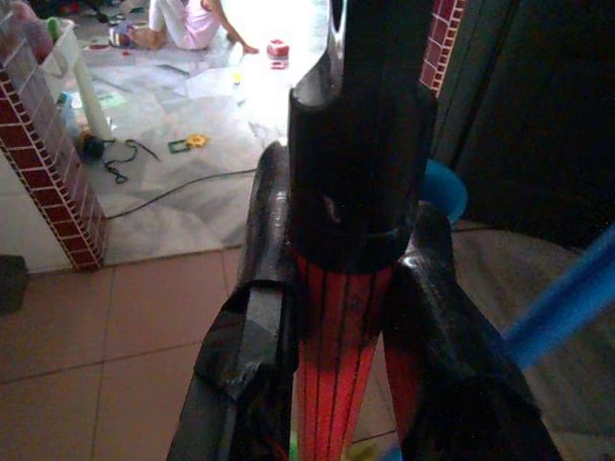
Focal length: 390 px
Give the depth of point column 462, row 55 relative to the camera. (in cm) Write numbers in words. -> eighty-eight centimetres
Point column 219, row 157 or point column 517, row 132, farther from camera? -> point column 219, row 157
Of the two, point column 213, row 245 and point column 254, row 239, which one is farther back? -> point column 213, row 245
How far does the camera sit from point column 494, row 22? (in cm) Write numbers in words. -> eighty-four centimetres
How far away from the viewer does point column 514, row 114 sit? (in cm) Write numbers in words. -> ninety-five centimetres
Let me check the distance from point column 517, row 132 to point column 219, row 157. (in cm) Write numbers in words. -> ninety-one centimetres
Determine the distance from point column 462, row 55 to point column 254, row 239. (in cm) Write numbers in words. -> ninety-six centimetres
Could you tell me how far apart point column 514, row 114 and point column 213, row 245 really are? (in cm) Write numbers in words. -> eighty-three centimetres
